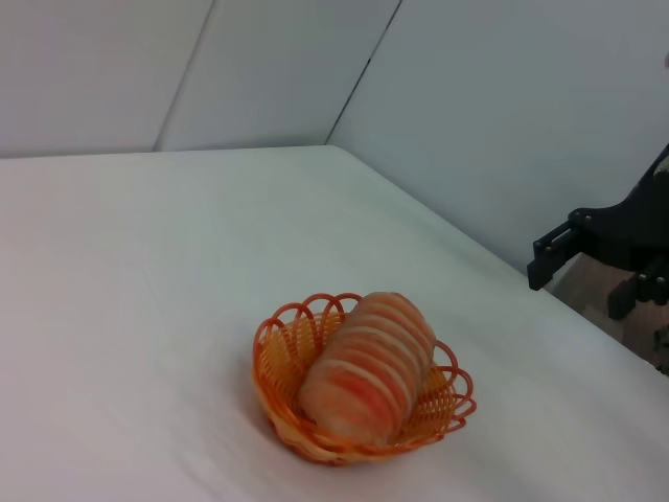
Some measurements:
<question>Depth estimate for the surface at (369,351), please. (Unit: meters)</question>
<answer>0.397</answer>
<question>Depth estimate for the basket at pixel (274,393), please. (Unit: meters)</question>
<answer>0.365</answer>
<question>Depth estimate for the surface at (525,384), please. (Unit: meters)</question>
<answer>0.605</answer>
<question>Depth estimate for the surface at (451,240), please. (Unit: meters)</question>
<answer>0.864</answer>
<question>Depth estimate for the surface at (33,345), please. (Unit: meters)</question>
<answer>0.339</answer>
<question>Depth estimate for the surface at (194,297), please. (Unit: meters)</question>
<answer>0.447</answer>
